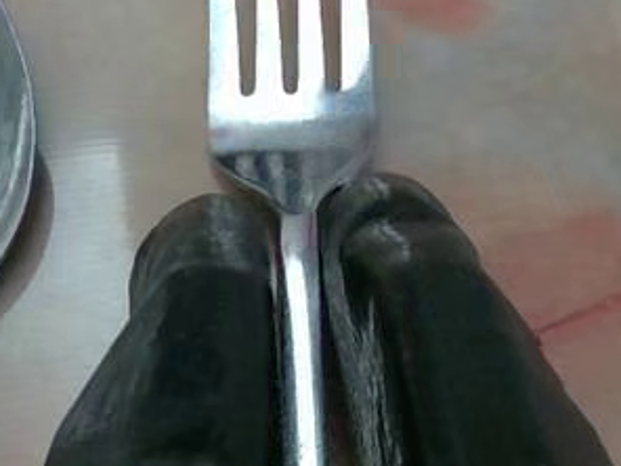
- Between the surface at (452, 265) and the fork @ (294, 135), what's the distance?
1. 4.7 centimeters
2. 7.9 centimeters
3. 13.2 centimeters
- 1
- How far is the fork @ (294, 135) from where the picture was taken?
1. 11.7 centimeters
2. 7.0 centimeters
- 1
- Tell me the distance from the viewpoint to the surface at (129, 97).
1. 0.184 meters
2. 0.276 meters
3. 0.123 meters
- 3
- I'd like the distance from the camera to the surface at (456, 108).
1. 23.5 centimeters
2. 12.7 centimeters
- 2
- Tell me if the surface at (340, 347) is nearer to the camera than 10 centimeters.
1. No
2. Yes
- 2
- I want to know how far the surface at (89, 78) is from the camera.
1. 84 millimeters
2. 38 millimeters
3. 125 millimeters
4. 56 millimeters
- 3
